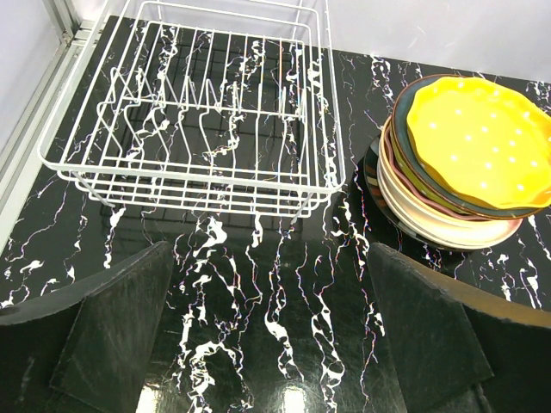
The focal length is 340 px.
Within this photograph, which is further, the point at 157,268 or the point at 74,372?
the point at 157,268

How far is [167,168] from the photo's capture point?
1.514ft

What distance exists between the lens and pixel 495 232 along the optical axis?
0.428 meters

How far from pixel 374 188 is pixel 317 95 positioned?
21.0 centimetres

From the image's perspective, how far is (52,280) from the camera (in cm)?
37.1

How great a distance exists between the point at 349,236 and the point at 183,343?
0.246 meters

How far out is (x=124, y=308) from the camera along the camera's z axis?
100 mm

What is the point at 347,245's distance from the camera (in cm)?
44.7

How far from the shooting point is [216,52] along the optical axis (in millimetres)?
591

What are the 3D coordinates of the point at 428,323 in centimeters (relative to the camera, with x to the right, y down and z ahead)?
(4.3, 3.2, 9.4)

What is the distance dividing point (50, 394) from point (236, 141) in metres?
0.457

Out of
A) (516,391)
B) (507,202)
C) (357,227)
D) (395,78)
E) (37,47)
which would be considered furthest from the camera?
(395,78)

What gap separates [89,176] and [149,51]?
0.866 ft

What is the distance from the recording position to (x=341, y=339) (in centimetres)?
38.7

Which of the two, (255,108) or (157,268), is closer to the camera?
(157,268)

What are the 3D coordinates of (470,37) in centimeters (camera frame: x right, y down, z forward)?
(36.3, -32.3, 62.2)

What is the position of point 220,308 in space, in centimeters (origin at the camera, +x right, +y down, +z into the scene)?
(-6.4, 11.3, 38.4)

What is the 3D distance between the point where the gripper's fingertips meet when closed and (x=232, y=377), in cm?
26.1

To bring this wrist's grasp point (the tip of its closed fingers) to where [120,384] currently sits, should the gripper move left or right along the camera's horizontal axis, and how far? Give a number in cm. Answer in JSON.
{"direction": "left", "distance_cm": 4.4}

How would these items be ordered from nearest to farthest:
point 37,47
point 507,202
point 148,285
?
point 148,285 < point 507,202 < point 37,47

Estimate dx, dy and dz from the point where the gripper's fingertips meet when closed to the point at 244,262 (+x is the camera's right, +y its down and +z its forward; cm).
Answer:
(-3.8, 4.6, 26.5)

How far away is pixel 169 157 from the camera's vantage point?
1.547 ft

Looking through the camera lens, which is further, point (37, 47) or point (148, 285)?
point (37, 47)

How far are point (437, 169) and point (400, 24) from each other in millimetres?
380

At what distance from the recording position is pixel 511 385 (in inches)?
2.52

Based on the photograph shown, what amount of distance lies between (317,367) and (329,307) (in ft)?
0.227

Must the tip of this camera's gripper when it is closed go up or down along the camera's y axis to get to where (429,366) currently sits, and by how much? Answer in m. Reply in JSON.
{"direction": "down", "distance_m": 0.025}
